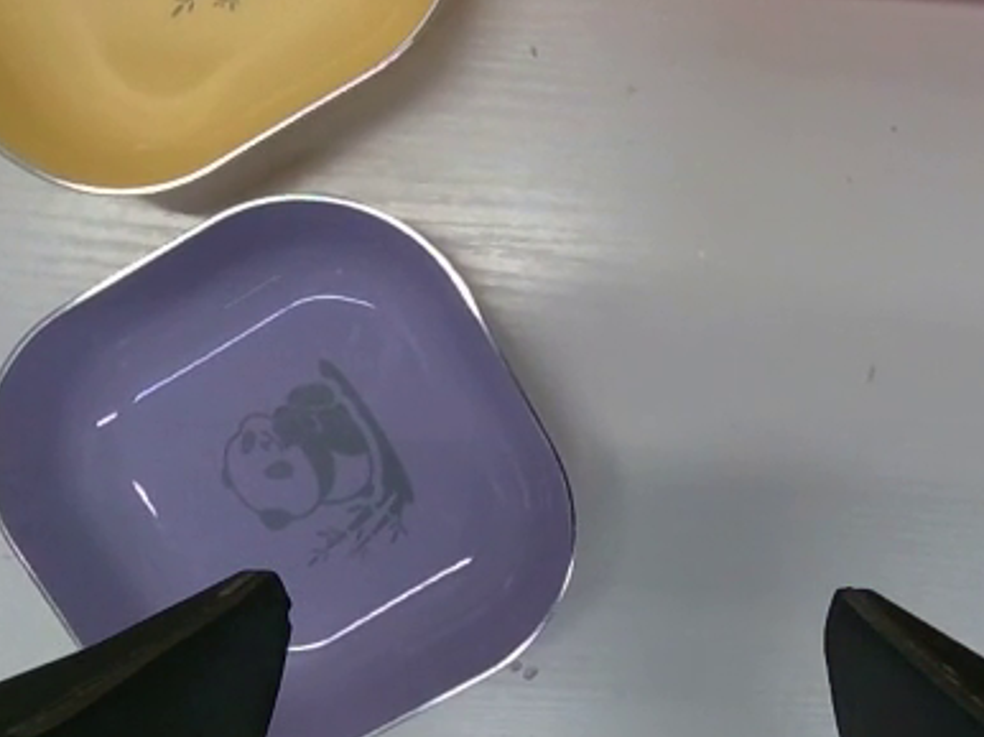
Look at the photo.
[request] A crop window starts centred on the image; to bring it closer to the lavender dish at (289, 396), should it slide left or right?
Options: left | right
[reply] left
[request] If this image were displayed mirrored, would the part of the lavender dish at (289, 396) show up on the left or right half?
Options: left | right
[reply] right
